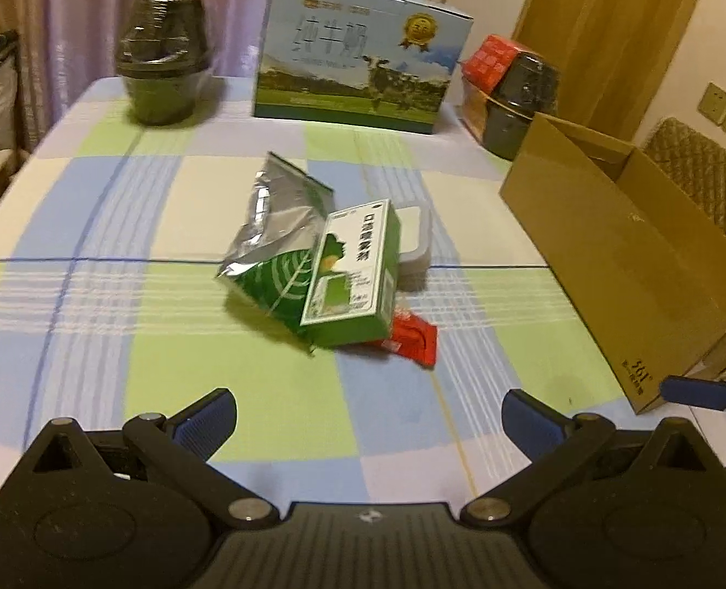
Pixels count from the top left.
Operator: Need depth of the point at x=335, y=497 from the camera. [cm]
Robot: Roughly 21.4 cm from the viewpoint.
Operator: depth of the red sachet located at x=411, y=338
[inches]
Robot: Depth: 11.4 in.
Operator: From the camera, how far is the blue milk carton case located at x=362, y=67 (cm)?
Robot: Roughly 47.9 cm.
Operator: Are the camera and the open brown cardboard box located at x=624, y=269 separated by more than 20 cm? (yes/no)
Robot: Yes
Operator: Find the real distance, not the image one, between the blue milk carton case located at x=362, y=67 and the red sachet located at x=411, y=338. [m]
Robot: Looks like 0.384 m.
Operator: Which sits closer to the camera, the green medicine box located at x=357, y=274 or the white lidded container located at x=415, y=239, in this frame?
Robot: Should be the green medicine box.
